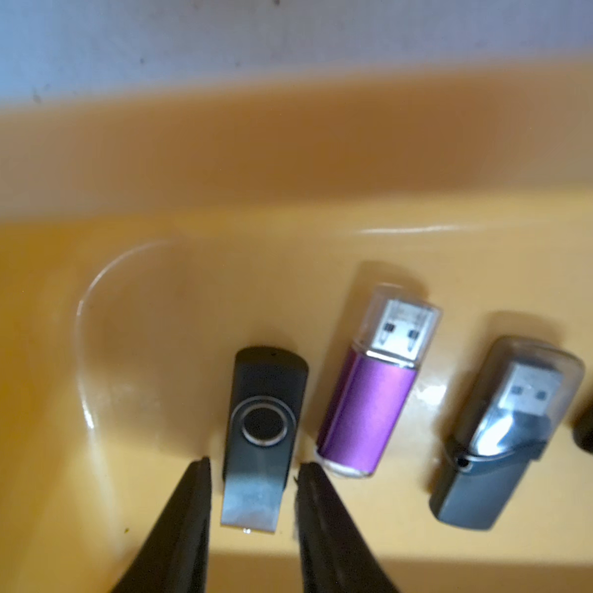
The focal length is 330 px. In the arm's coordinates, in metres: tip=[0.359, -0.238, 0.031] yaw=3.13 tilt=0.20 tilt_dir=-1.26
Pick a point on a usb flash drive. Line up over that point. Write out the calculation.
Usb flash drive: pixel (530, 375)
Where the gripper would land: (258, 480)
Error right in the image ≈ 0.066 m
Error up in the image ≈ 0.035 m
Image right, in the arm's axes = (cos(yaw), sin(yaw)) = (cos(3.13), sin(3.13)) = (-1.000, 0.012)
Image up, in the arm's axes = (-sin(yaw), cos(yaw)) = (-0.012, -1.000)
Move = error right * image right + error up * image up = 0.066 * (-1.000, 0.012) + 0.035 * (-0.012, -1.000) = (-0.066, -0.034) m
Target = tip + move = (0.359, -0.238) + (-0.066, -0.034) = (0.293, -0.272) m
Length of the move = sqrt((-0.066)^2 + (-0.034)^2) = 0.074 m
Lined up to begin with (within 0.02 m)? 0.074 >= 0.02, so no
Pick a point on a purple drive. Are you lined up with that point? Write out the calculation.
Purple drive: pixel (389, 344)
Where the gripper would land: (258, 480)
Error right in the image ≈ 0.032 m
Error up in the image ≈ 0.041 m
Image right, in the arm's axes = (cos(yaw), sin(yaw)) = (cos(3.13), sin(3.13)) = (-1.000, 0.012)
Image up, in the arm's axes = (-sin(yaw), cos(yaw)) = (-0.012, -1.000)
Move = error right * image right + error up * image up = 0.032 * (-1.000, 0.012) + 0.041 * (-0.012, -1.000) = (-0.032, -0.041) m
Target = tip + move = (0.359, -0.238) + (-0.032, -0.041) = (0.327, -0.279) m
Length of the move = sqrt((-0.032)^2 + (-0.041)^2) = 0.052 m
Lined up (within 0.02 m)? 0.052 >= 0.02, so no
